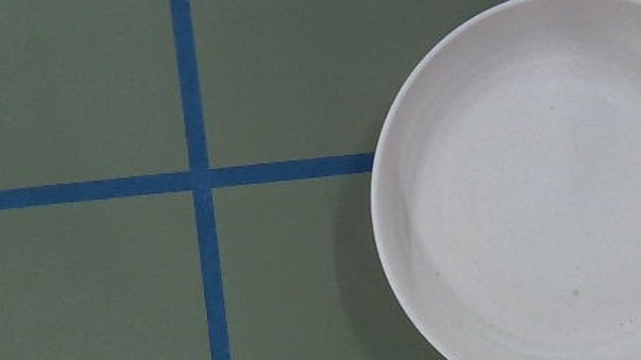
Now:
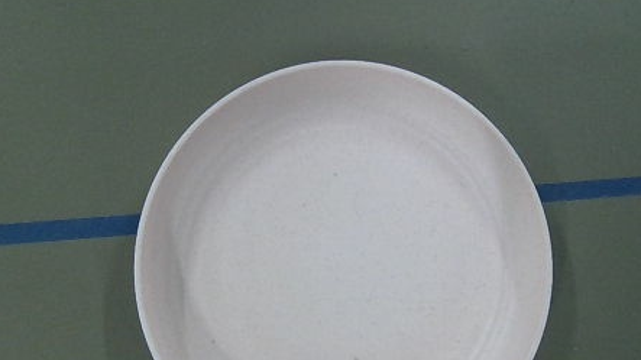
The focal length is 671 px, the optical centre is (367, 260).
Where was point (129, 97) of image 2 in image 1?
[352, 40]
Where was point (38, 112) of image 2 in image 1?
[269, 58]
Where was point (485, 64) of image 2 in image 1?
out of view
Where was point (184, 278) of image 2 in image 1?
[410, 213]
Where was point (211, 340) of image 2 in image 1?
[436, 273]
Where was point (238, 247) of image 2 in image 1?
[459, 183]
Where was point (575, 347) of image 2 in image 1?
out of view
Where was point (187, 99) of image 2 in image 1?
[406, 39]
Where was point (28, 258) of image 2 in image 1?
[265, 197]
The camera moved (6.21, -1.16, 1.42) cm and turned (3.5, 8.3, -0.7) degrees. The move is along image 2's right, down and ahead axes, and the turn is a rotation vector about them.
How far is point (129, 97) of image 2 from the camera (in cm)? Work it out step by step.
Same point in image 1: (352, 40)
Lens distortion: small
With the camera's turn undone = (352, 40) rotated by (-3.5, -8.3, 0.7) degrees = (257, 81)
Shift in x = 257 - 129 = 128 px
Pixels from centre = 257 - 367 = -110 px
Depth = (focal length · move right - pixels from centre · move ahead) / shift = (671 · 6.21 - (-110) · 1.42) / 128 = (4166.91 - (-156.2)) / 128 = 4323.11 / 128 = 33.8 cm
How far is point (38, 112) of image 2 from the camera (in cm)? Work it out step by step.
Same point in image 1: (269, 58)
Lens distortion: small
With the camera's turn undone = (269, 58) rotated by (-3.5, -8.3, 0.7) degrees = (172, 95)
Shift in x = 172 - 38 = 134 px
Pixels from centre = 172 - 367 = -195 px
Depth = (focal length · move right - pixels from centre · move ahead) / shift = (671 · 6.21 - (-195) · 1.42) / 134 = (4166.91 - (-276.9)) / 134 = 4443.81 / 134 = 33.2 cm
